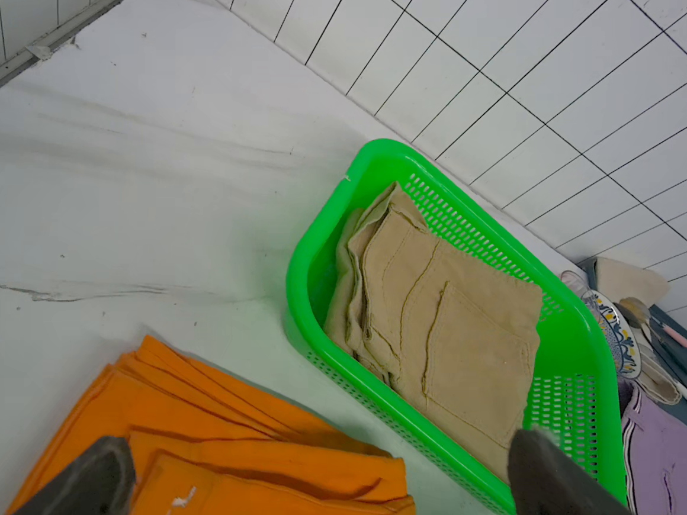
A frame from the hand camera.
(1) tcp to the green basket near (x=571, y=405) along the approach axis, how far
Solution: 21.5 cm
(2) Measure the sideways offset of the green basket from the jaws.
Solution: 27.8 cm right
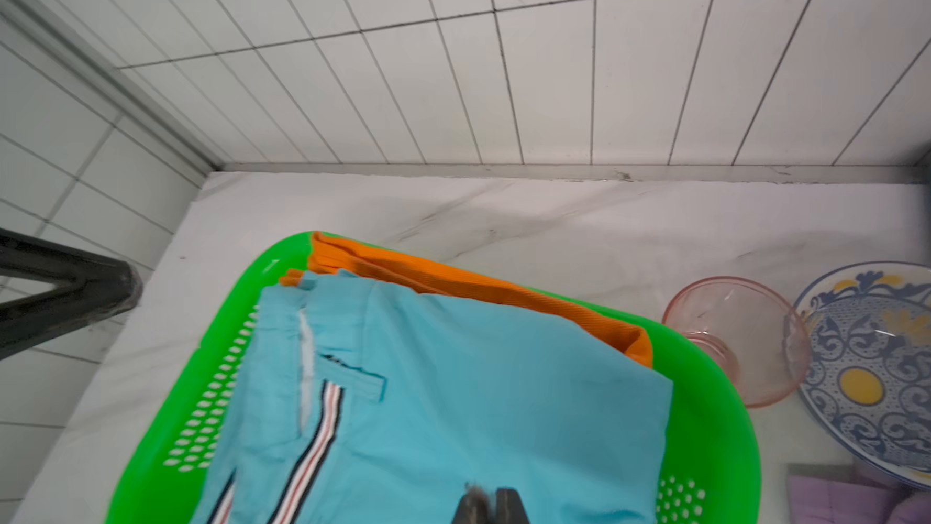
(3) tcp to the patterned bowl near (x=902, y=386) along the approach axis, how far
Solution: 12.1 cm
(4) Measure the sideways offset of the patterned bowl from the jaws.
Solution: 26.2 cm right
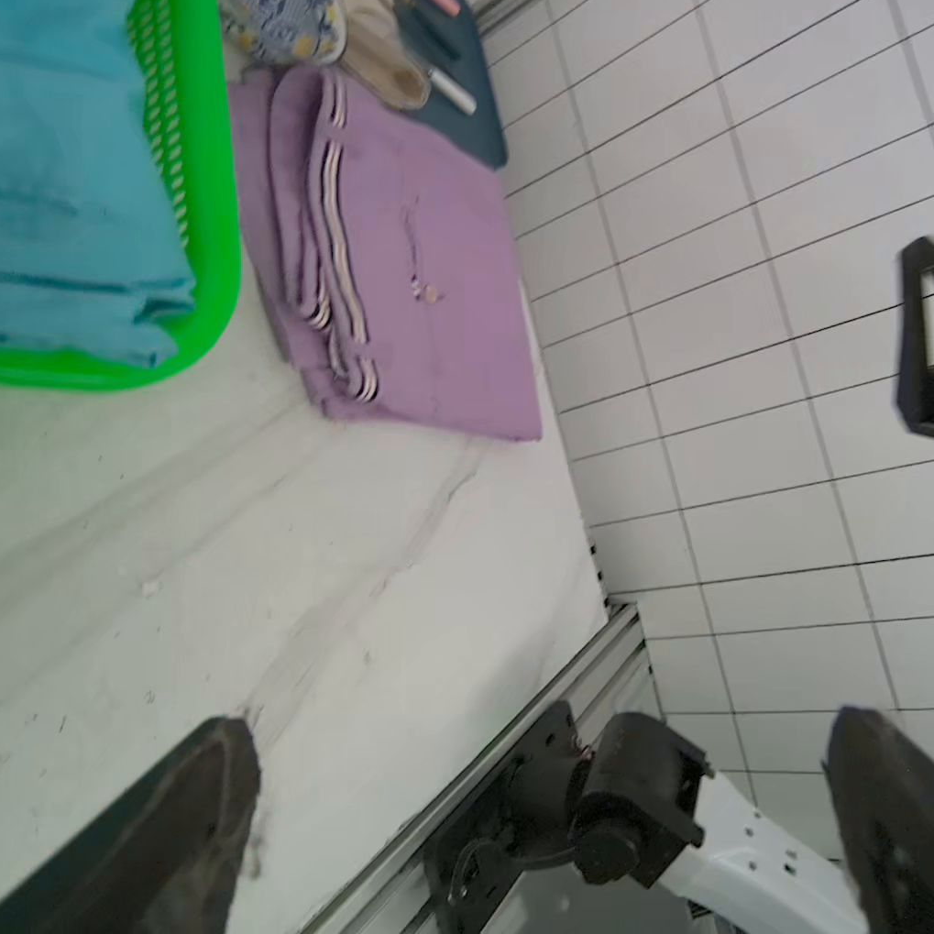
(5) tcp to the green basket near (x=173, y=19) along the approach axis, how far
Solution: 28.0 cm
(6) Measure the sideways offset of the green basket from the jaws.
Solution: 16.1 cm left
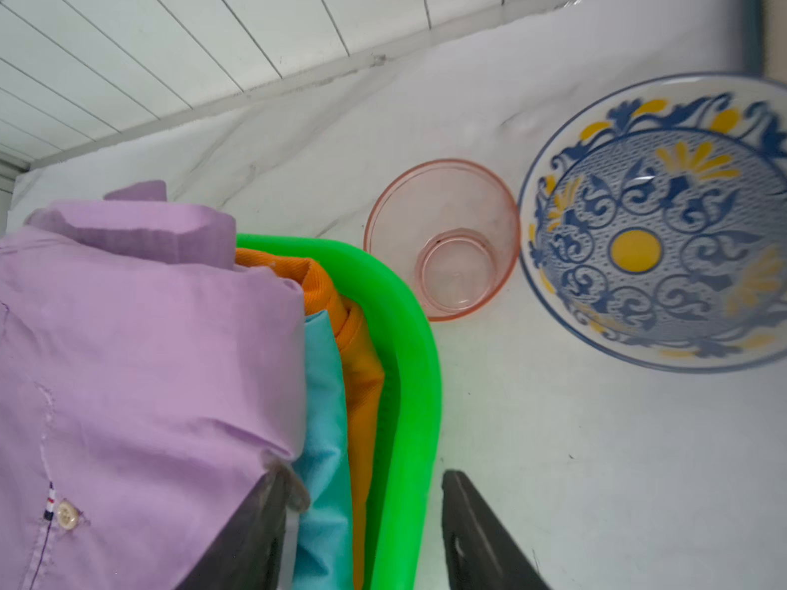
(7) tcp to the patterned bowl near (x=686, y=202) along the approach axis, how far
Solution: 10.9 cm
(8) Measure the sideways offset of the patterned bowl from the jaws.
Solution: 15.9 cm right
